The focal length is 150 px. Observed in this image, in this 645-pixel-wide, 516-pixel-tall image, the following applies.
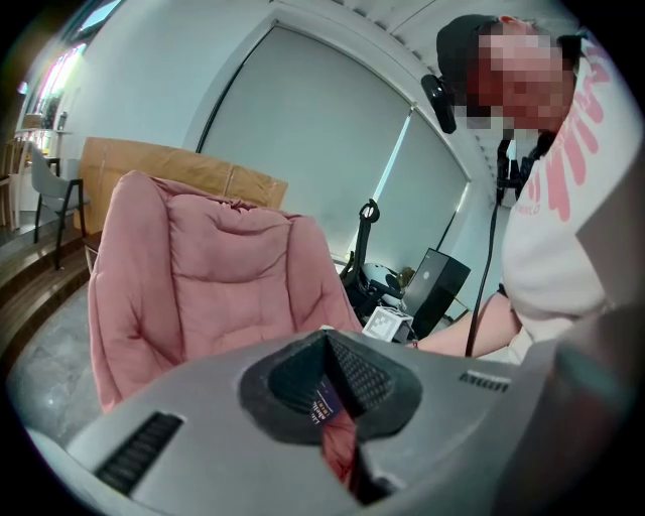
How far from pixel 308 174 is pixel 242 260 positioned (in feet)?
3.647

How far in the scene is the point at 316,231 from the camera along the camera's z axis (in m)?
0.558

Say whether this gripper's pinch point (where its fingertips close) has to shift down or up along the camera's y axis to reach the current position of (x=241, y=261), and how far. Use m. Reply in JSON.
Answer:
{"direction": "up", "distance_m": 0.043}

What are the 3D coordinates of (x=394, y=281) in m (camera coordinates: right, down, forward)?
(0.569, 0.190, 1.123)

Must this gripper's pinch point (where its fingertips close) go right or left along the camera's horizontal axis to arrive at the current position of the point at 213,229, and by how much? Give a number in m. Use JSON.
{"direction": "left", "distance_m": 0.261}

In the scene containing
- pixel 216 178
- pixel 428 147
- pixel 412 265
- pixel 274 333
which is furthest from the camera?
pixel 412 265

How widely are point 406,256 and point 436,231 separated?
2.284ft

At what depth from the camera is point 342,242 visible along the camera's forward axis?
1.599m

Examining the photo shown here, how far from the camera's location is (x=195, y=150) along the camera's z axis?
0.805m

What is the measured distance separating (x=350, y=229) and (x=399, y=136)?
1.175 meters

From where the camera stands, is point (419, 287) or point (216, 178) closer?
point (216, 178)

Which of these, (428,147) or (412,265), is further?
(412,265)

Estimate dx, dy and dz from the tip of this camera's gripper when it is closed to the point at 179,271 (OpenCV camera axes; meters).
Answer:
(-0.316, -0.023, 0.152)

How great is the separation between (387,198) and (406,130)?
826mm

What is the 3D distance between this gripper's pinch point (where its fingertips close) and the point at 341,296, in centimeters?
40.8

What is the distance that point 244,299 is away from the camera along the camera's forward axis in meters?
0.390

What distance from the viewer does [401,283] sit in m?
1.970

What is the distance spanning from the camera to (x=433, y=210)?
1.831 m

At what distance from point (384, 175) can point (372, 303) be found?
1294 millimetres

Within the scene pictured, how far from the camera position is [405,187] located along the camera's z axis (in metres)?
1.555

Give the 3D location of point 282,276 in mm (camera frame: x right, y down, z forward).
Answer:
(-128, 63, 489)

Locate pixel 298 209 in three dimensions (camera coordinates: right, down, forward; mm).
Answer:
(-204, -432, 1319)

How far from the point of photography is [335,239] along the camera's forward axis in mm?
1558

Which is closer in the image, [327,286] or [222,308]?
[222,308]

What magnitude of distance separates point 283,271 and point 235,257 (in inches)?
6.75

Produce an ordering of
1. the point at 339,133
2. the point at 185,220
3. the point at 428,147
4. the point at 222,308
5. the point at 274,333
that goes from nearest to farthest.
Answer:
1. the point at 185,220
2. the point at 222,308
3. the point at 274,333
4. the point at 339,133
5. the point at 428,147

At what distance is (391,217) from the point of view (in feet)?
5.441
